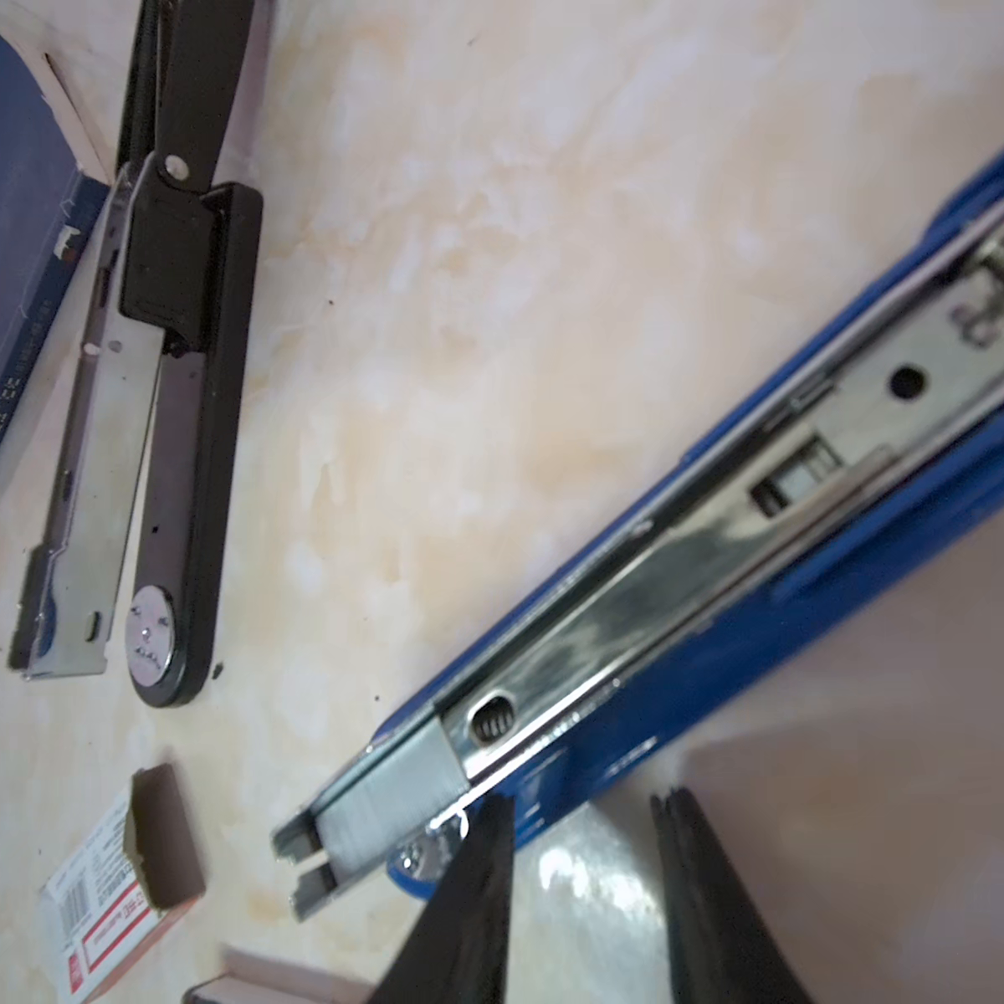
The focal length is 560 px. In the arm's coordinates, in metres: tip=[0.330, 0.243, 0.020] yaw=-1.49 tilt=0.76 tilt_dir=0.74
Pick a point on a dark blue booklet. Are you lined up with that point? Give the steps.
Dark blue booklet: at (17, 179)
Spot straight below the gripper: (611, 799)
Error right in the picture ≈ -0.292 m
Error up in the picture ≈ 0.207 m
Picture right, in the arm's axes = (cos(yaw), sin(yaw)) = (cos(-1.49), sin(-1.49)) = (0.081, -0.997)
Picture up, in the arm's axes = (-sin(yaw), cos(yaw)) = (0.997, 0.081)
Move = error right × picture right + error up × picture up = -0.292 × (0.081, -0.997) + 0.207 × (0.997, 0.081) = (0.183, 0.308) m
Goal = tip + move = (0.330, 0.243) + (0.183, 0.308) = (0.513, 0.551) m
Length of the move = √(0.183² + 0.308²) = 0.358 m
Lined up (within 0.02 m)? 0.358 ≥ 0.02, so no
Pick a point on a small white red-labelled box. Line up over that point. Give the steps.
Small white red-labelled box: at (130, 883)
Spot straight below the gripper: (611, 799)
Error right in the picture ≈ -0.150 m
Error up in the picture ≈ -0.044 m
Picture right, in the arm's axes = (cos(yaw), sin(yaw)) = (cos(-1.49), sin(-1.49)) = (0.081, -0.997)
Picture up, in the arm's axes = (-sin(yaw), cos(yaw)) = (0.997, 0.081)
Move = error right × picture right + error up × picture up = -0.150 × (0.081, -0.997) + (-0.044) × (0.997, 0.081) = (-0.056, 0.146) m
Goal = tip + move = (0.330, 0.243) + (-0.056, 0.146) = (0.274, 0.389) m
Length of the move = √((-0.056)² + 0.146²) = 0.156 m
Lined up already (within 0.02 m)? 0.156 ≥ 0.02, so no
